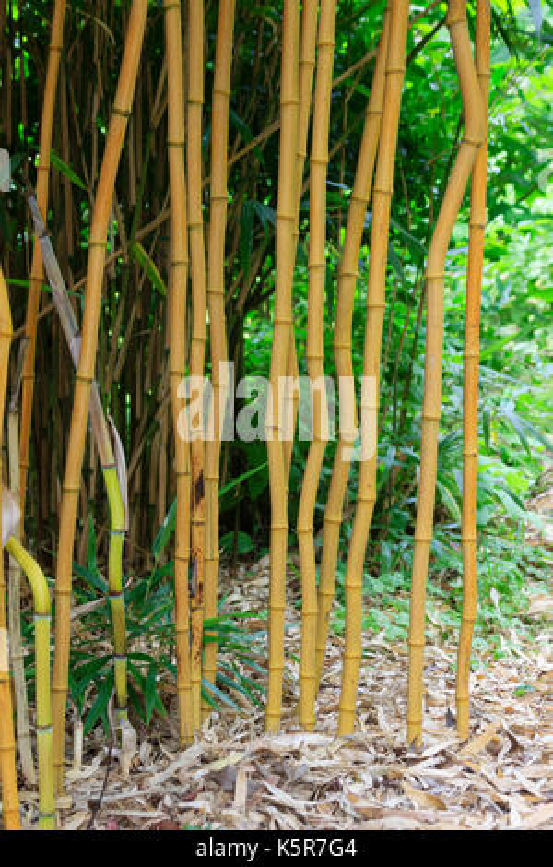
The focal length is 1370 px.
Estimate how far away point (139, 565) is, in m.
3.911
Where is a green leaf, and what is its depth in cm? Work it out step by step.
Position in the image: (164, 530)
Edges: (155, 558), (176, 500)
Span in the image = sqrt((176 - 155)^2 + (558 - 500)^2) = 62 px
Real span ≈ 13.5 cm
Depth = focal length * real span / span in the image = 1370 * 13.5 / 62 = 298.3 cm
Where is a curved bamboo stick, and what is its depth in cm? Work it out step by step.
Position in the image: (104, 462)
Edges: (30, 196), (126, 724)
Span in the image = sqrt((126 - 30)^2 + (724 - 196)^2) = 537 px
Real span ≈ 100.6 cm
Depth = focal length * real span / span in the image = 1370 * 100.6 / 537 = 256.7 cm
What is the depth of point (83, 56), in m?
3.512
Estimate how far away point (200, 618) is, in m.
2.805
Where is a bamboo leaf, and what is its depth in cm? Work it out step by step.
Position in the image: (148, 266)
Edges: (133, 242), (164, 294)
Span in the image = sqrt((164 - 133)^2 + (294 - 242)^2) = 61 px
Real span ≈ 13.0 cm
Depth = focal length * real span / span in the image = 1370 * 13.0 / 61 = 292.0 cm
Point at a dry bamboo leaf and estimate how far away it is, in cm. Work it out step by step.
Position in the image: (179, 764)
Edges: (152, 784), (203, 748)
Span in the image = sqrt((203 - 152)^2 + (784 - 748)^2) = 62 px
Real span ≈ 12.7 cm
Depth = focal length * real span / span in the image = 1370 * 12.7 / 62 = 280.6 cm
